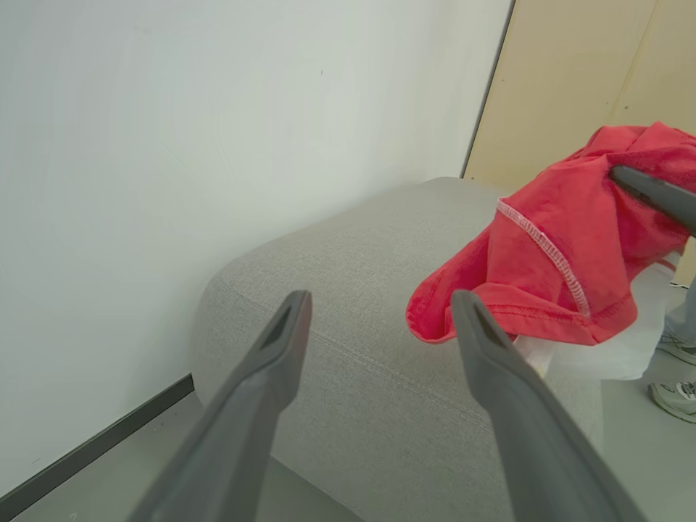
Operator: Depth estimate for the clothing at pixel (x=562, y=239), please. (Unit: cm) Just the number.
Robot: 19.2
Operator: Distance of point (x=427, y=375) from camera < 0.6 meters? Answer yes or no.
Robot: Yes
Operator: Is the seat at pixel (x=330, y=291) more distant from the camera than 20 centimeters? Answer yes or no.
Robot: Yes
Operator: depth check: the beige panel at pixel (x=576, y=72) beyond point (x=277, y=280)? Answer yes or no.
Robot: Yes
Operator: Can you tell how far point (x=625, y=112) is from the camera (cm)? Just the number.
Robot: 123.7
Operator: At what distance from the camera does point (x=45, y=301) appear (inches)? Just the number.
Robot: 17.2
